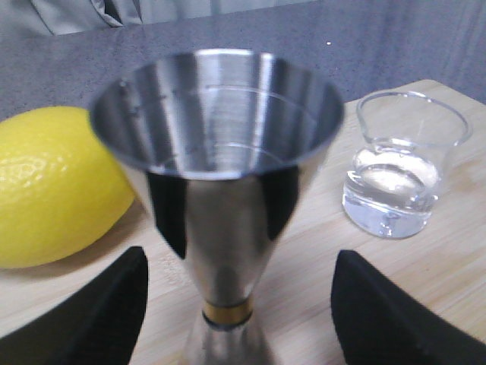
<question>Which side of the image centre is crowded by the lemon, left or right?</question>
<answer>left</answer>
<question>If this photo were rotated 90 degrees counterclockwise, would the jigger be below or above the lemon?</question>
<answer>above</answer>
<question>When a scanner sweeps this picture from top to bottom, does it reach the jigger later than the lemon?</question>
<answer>no</answer>
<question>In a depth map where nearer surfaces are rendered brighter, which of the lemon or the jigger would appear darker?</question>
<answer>the lemon</answer>
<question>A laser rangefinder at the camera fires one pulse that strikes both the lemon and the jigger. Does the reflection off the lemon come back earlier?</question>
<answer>no</answer>
